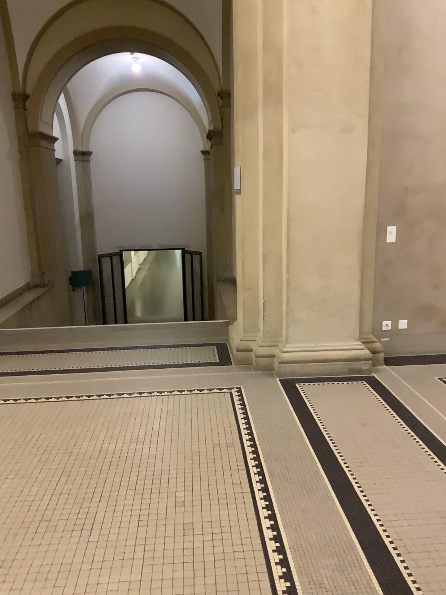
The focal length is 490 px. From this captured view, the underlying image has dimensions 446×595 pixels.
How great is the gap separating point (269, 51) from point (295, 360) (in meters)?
2.55

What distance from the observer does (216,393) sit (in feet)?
13.1

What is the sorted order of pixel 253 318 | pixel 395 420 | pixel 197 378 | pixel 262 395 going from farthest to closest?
pixel 253 318
pixel 197 378
pixel 262 395
pixel 395 420

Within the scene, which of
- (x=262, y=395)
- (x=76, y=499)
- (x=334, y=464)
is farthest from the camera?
(x=262, y=395)

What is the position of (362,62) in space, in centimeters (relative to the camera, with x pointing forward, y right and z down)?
(391, 111, -180)

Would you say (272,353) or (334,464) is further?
(272,353)

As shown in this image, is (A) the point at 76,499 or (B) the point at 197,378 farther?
(B) the point at 197,378

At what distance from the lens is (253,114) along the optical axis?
13.6 feet

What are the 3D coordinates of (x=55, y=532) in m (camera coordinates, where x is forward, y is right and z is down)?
(2.36, -0.79, 1.15)

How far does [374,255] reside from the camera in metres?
4.42

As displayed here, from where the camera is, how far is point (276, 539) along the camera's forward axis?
227 cm

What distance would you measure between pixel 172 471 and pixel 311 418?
44.3 inches

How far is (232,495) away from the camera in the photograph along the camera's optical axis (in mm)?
2615

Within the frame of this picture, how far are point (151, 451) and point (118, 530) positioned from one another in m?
0.74

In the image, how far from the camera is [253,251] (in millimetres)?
4426

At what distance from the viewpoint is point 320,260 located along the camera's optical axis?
13.7 feet

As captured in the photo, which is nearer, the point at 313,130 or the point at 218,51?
the point at 313,130

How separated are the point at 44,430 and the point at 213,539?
1614 millimetres

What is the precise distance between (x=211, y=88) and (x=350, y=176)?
1765mm

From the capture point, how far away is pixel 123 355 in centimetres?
475

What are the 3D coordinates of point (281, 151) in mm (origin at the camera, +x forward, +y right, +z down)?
(4043, 483, -1143)

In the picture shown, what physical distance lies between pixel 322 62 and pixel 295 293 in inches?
72.4

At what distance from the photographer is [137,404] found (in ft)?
12.4
